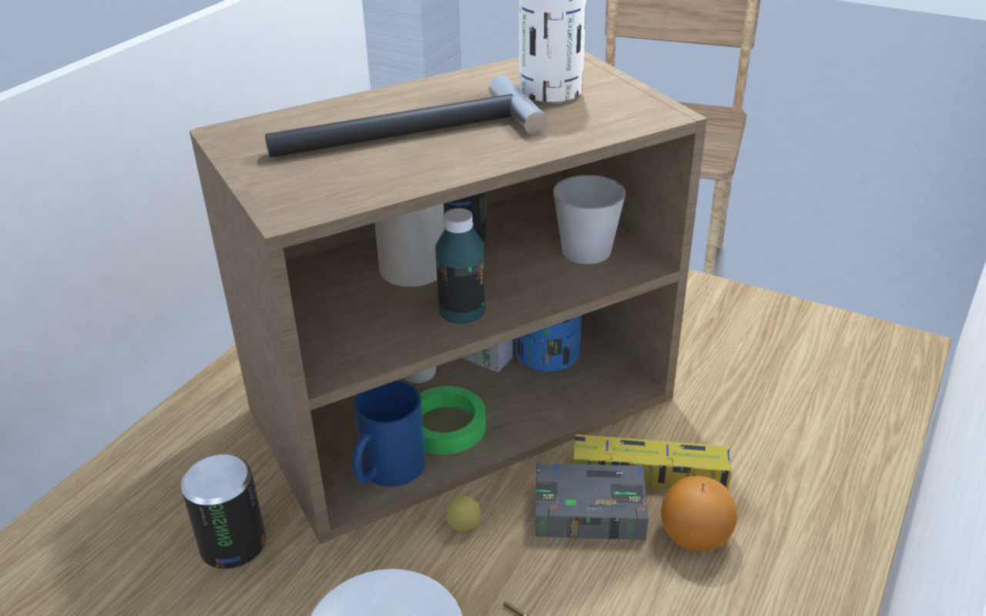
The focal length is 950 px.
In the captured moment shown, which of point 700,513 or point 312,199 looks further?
point 700,513

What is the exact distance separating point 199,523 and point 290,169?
38.8 cm

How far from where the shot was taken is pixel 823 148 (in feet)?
11.695

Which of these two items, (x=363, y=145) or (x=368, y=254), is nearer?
(x=363, y=145)

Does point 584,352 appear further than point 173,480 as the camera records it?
Yes

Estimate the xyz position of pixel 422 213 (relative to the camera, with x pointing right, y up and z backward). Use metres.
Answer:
(-0.080, 0.107, -1.079)

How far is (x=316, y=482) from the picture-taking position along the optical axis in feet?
3.372

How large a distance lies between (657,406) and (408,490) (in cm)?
35.7

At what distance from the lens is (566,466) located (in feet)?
3.690

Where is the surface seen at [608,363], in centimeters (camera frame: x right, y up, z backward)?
(15.9, -7.7, -131.6)

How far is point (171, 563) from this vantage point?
106.1 cm

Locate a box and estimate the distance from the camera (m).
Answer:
(591, 501), 1.078 m

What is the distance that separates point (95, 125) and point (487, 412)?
2.006ft

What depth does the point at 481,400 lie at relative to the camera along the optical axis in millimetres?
1258

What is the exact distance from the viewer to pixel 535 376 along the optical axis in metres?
1.295

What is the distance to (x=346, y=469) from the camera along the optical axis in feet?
3.795

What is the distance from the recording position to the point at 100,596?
102.5 centimetres

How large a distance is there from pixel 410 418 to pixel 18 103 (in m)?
0.573
